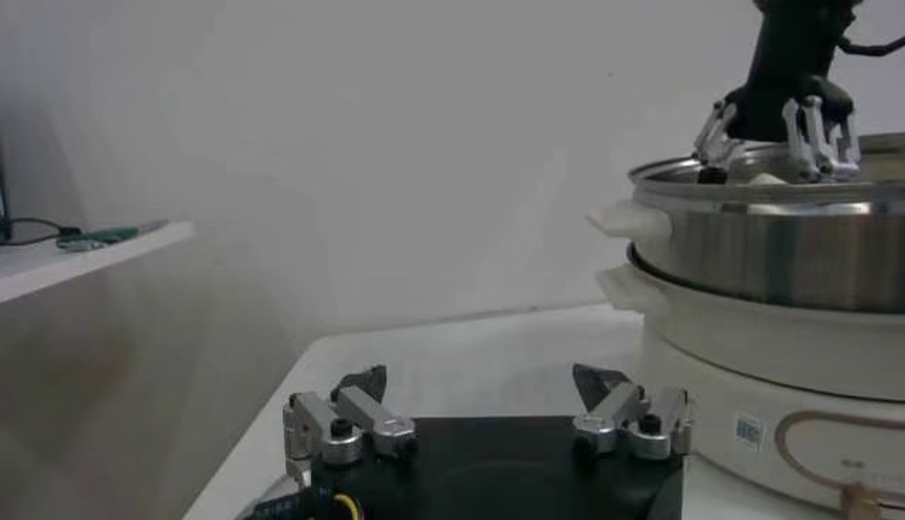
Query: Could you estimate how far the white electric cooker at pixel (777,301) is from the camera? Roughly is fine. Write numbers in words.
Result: Twenty-eight centimetres
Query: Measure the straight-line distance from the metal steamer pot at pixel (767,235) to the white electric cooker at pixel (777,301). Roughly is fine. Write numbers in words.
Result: Four centimetres
